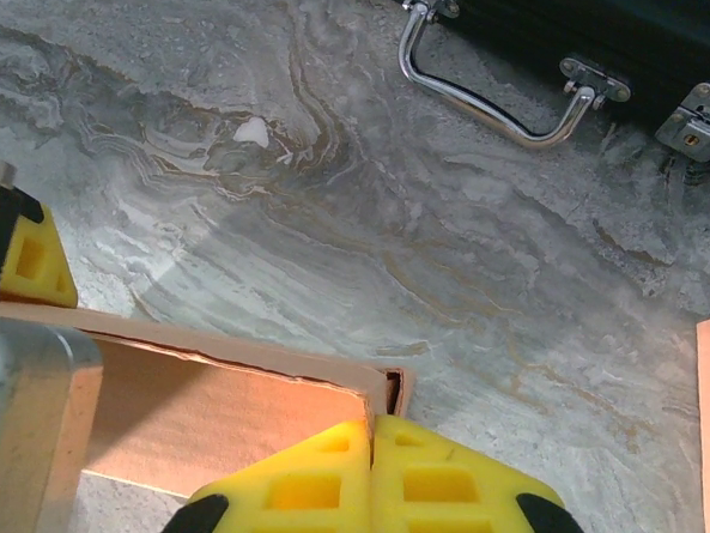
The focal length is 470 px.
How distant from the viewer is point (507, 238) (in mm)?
230

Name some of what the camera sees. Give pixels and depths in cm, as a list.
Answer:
- black case (605, 16): 19.2 cm
- chrome handle (483, 103): 24.1 cm

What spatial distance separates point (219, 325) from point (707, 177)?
254mm

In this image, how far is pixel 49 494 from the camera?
0.06 m

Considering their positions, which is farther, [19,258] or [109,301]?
[109,301]

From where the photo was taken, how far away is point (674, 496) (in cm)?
18.8

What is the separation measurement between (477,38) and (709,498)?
24.4 centimetres

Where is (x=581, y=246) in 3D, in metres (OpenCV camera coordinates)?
(0.110, -0.010, 0.224)

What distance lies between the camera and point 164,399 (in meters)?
0.12

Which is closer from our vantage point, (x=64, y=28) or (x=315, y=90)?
(x=315, y=90)

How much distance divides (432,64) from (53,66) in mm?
241

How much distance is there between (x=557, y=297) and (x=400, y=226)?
3.27 inches

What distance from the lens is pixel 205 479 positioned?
0.12 metres

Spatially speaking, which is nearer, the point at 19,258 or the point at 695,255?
the point at 19,258

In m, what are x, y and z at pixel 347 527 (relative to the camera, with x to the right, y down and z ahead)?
(-0.001, 0.032, 0.057)

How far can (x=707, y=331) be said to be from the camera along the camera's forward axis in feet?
0.64

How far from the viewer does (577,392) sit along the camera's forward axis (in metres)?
0.20

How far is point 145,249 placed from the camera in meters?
0.26
